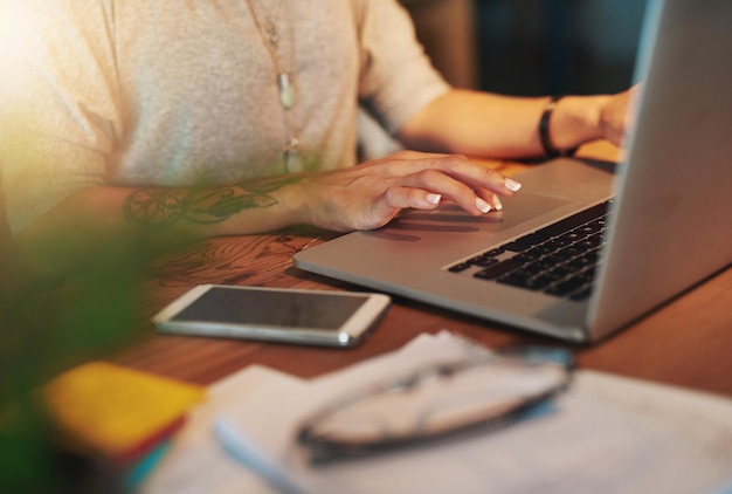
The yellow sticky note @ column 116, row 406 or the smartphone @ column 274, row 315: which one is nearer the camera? The yellow sticky note.
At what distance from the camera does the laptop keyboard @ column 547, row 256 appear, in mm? Roughly 807 mm.
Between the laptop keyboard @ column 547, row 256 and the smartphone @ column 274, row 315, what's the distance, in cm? Roughly 18.2 cm.
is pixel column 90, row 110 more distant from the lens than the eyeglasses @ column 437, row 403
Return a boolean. True
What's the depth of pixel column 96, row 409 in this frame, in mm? Roughly 633 mm.
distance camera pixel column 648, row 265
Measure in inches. Roughly 27.9 in.
